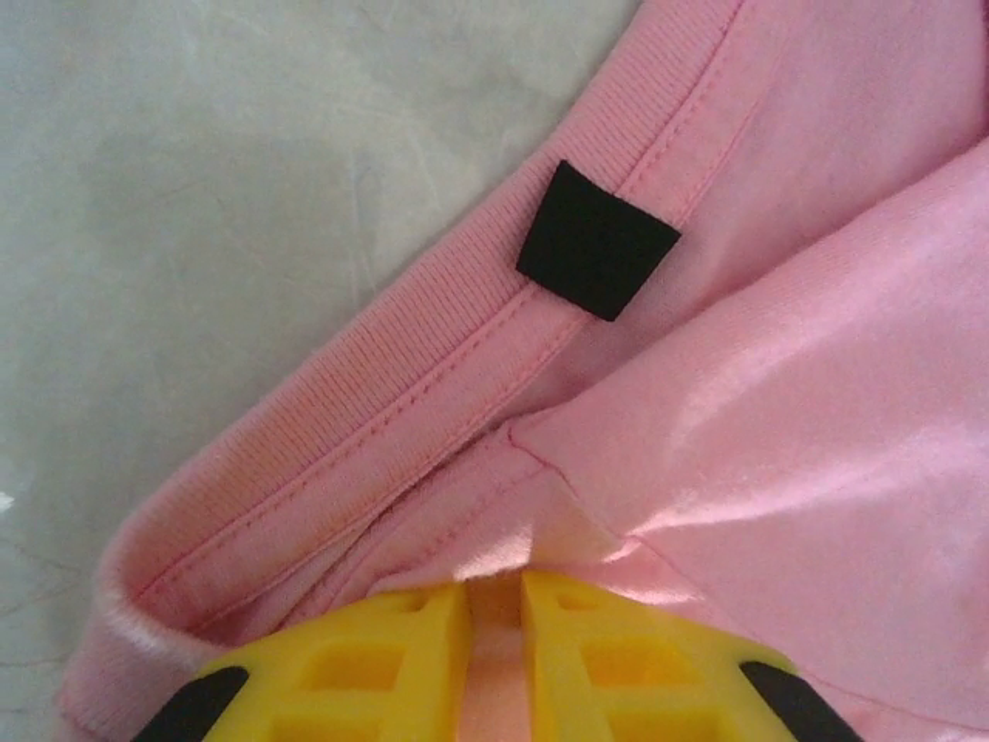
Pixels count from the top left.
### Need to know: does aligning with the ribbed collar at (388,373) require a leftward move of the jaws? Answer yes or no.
Yes.

